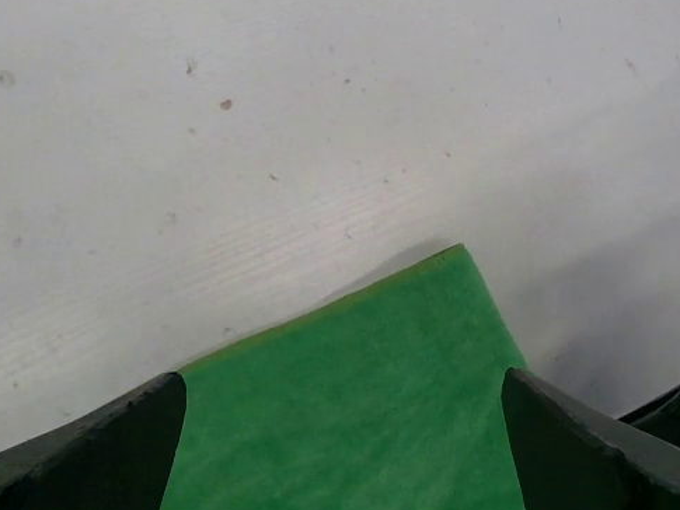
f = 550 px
What's the depth of point (282, 339) in this frame? Tell me briefly.
Roughly 30.6 cm from the viewpoint.
What's the depth of point (18, 14) in this frame? Tell me briefly.
Roughly 29.7 cm from the viewpoint.
What's the depth of point (31, 370) in this frame? Tell me briefly.
Roughly 28.1 cm from the viewpoint.
What's the depth of point (253, 301) in this frame? Tell me briefly.
Roughly 30.6 cm from the viewpoint.
What's the depth of point (260, 142) in this frame? Tell me briefly.
Roughly 31.6 cm from the viewpoint.
